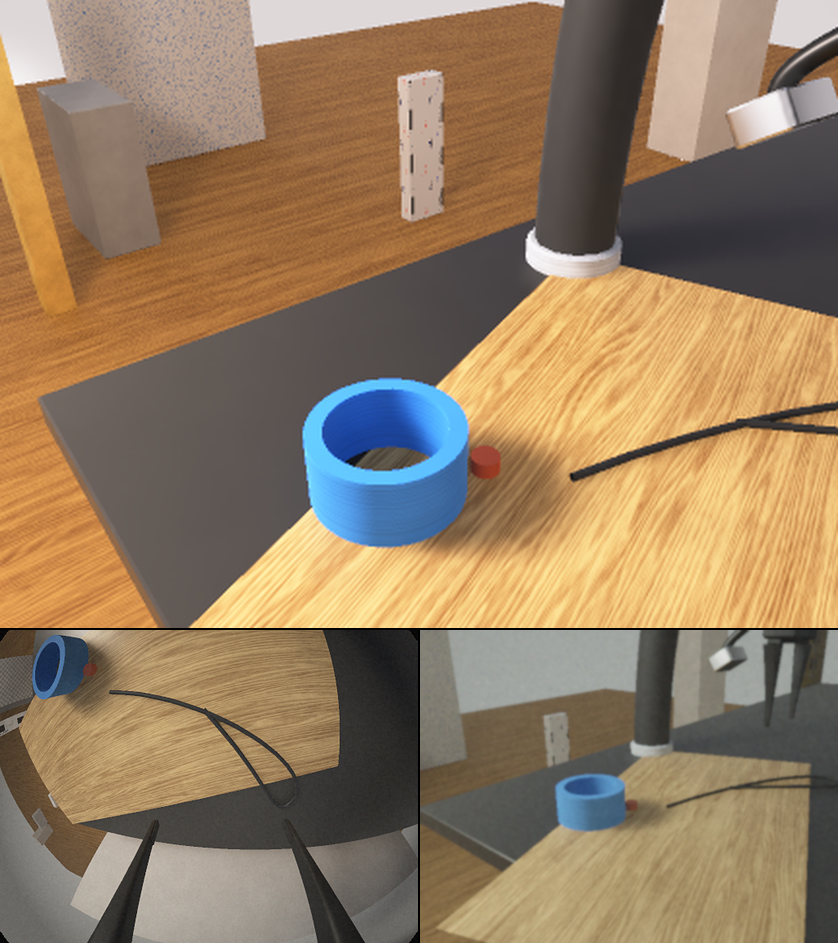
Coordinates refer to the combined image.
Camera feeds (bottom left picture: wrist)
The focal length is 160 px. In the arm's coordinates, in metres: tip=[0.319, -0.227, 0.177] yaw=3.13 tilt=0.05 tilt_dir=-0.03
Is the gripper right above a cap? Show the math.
Cap: pixel (90, 669)
Going straight down, the gripper lands at: (221, 758)
Error right in the image: about -0.178 m
Error up in the image: about 0.144 m
Image right, in the arm's axes = (cos(yaw), sin(yaw)) = (cos(3.13), sin(3.13)) = (-1.000, 0.012)
Image up, in the arm's axes = (-sin(yaw), cos(yaw)) = (-0.012, -1.000)
Move = error right * image right + error up * image up = -0.178 * (-1.000, 0.012) + 0.144 * (-0.012, -1.000) = (0.176, -0.146) m
Target = tip + move = (0.319, -0.227) + (0.176, -0.146) = (0.495, -0.373) m
Length of the move = sqrt(0.176^2 + (-0.146)^2) = 0.229 m
Lined up (within 0.02 m)? 0.229 >= 0.02, so no
